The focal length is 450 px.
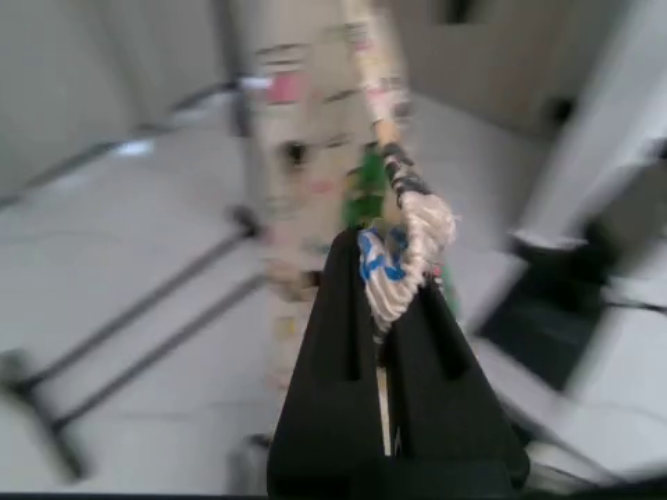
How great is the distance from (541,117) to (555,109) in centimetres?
5.2

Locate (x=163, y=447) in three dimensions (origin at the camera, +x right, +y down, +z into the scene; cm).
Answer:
(-38.5, 44.9, 100.8)

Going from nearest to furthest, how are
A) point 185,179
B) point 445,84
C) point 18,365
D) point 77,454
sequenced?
point 77,454
point 18,365
point 185,179
point 445,84

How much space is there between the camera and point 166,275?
4.278ft

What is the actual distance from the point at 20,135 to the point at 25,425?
0.90 metres

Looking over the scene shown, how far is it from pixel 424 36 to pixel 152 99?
1045 millimetres

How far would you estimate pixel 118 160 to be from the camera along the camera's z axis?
1.60 m

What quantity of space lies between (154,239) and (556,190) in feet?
3.78

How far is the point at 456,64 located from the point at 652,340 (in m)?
1.16

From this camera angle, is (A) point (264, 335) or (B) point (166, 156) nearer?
(A) point (264, 335)

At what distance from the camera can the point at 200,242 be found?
4.545 ft

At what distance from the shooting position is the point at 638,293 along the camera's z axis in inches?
47.30

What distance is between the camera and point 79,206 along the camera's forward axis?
146.6 cm

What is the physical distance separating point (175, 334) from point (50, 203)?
2.284 feet

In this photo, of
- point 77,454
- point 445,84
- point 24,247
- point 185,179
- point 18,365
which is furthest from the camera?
point 445,84

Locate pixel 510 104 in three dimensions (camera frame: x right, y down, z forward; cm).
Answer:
(65.8, -53.9, 166.8)

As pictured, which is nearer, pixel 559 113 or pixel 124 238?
pixel 124 238

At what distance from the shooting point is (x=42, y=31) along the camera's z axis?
1301 mm

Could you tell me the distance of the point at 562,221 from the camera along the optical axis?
118.1cm

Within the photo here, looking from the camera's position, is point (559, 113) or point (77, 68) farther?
point (559, 113)

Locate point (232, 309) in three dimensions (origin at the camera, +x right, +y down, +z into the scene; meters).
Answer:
(-0.277, 0.164, 1.240)

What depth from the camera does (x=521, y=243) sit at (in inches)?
51.10

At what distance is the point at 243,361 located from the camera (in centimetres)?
114.6
